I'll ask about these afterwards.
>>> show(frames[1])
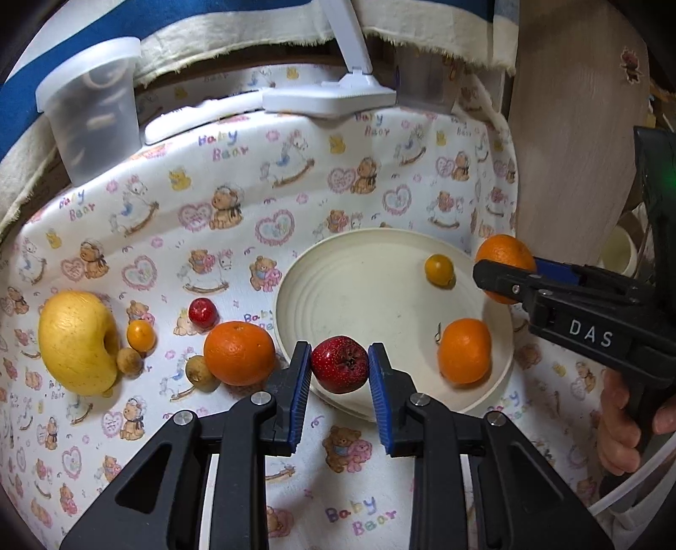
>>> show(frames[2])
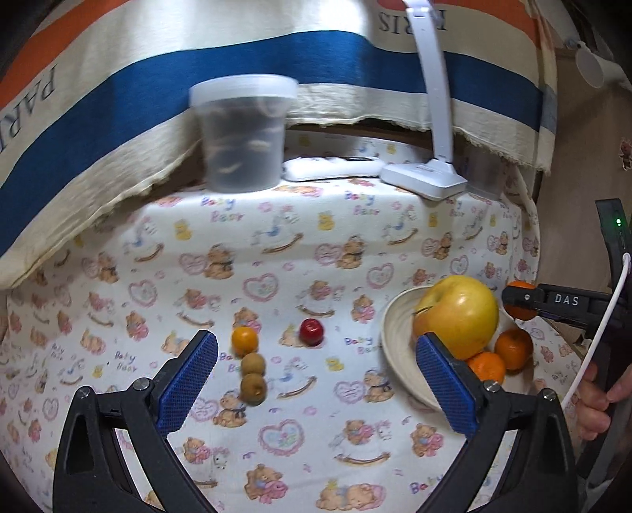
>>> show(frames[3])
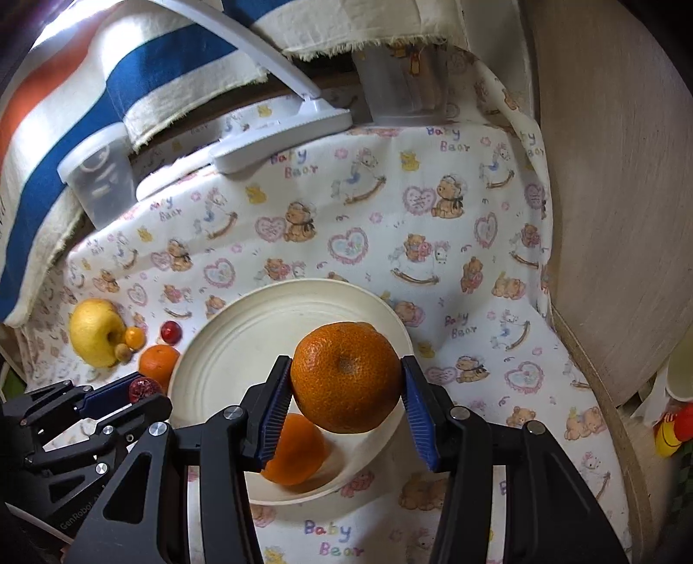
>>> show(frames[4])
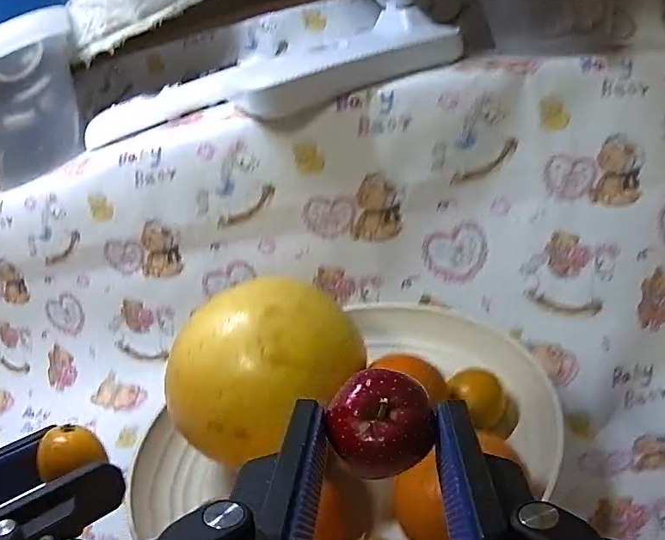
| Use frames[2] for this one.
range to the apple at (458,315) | 173 mm |
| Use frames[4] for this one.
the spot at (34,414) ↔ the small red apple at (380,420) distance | 322 mm |
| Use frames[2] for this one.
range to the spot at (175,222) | 189 mm |
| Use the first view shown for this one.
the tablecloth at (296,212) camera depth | 224 mm |
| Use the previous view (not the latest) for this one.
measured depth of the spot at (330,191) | 210 mm |
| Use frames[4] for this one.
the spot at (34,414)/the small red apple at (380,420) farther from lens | the spot at (34,414) |
